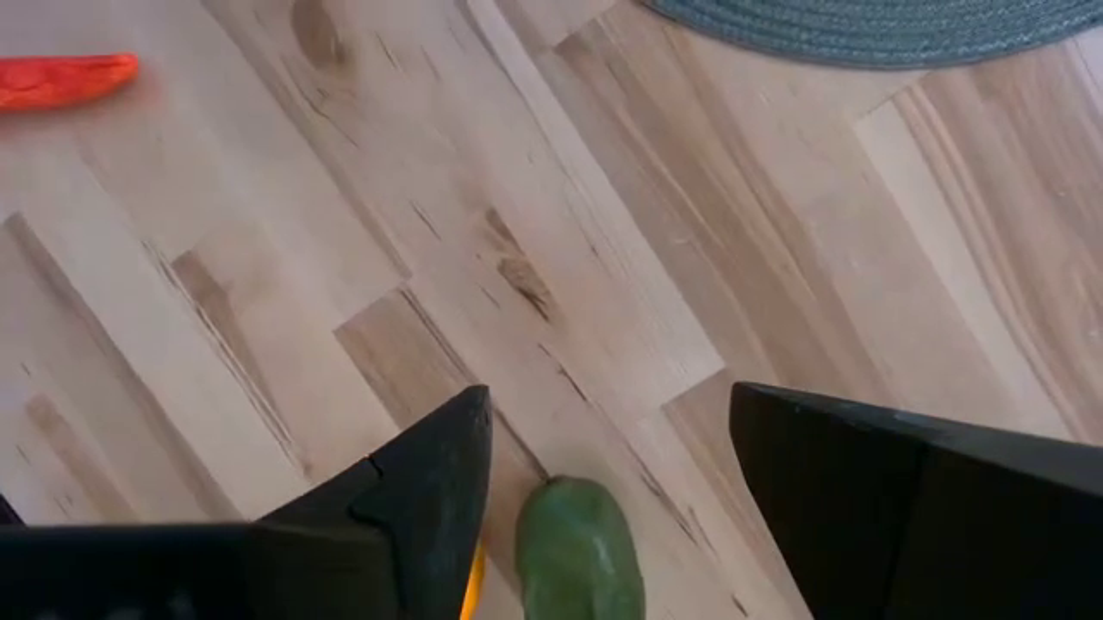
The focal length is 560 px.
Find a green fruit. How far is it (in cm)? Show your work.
Position in the image: (576, 550)
Opposite edges: (517, 548), (633, 548)
Size in pixels = 633 − 517 = 116 px
True size ≈ 4.3 cm
Distance from the camera = focal length × true size ÷ size in pixels = 560 × 4.3 ÷ 116 = 20.8 cm
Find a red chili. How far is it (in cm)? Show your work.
Position in the image: (43, 83)
Opposite edges: (68, 57), (70, 104)
Size in pixels = √((70 − 68)² + (104 − 57)²) = 47 px
True size ≈ 1.8 cm
Distance from the camera = focal length × true size ÷ size in pixels = 560 × 1.8 ÷ 47 = 21.4 cm
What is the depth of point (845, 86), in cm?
21.1
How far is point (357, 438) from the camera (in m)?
0.24
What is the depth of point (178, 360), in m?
0.24
